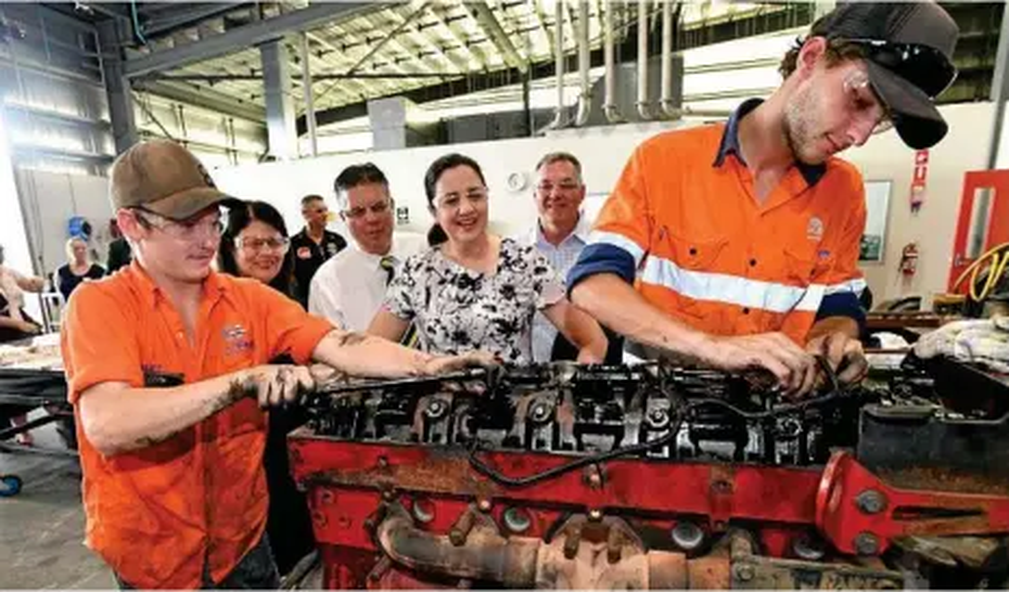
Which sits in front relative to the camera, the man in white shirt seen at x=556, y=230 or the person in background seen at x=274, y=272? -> the person in background
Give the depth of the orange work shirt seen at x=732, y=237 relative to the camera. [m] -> 1.22 m
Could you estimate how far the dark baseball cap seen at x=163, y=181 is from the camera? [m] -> 1.14 m
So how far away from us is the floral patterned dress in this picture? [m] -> 1.56 m
